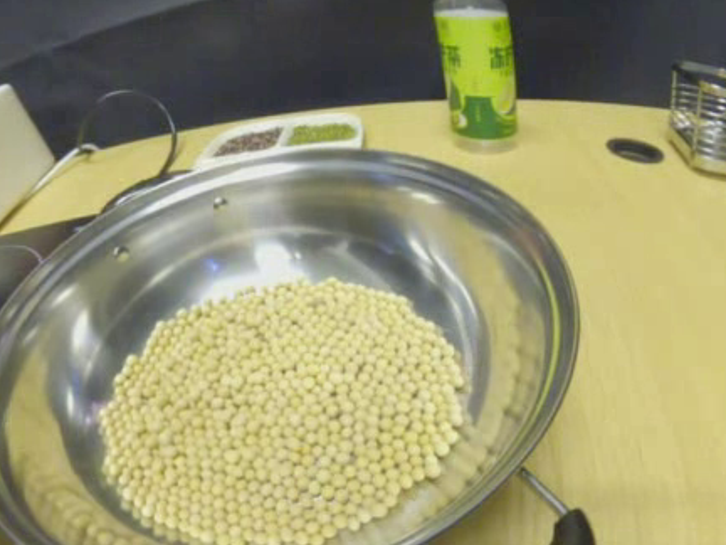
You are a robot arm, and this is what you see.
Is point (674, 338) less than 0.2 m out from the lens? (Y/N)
N

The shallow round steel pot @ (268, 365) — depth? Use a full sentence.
As far as I can tell, the shallow round steel pot @ (268, 365) is 0.256 m from the camera.

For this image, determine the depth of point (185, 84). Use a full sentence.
In camera coordinates, point (185, 84) has a depth of 0.710 m.

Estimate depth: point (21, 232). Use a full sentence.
From the viewpoint of this photo, point (21, 232) is 0.384 m away.

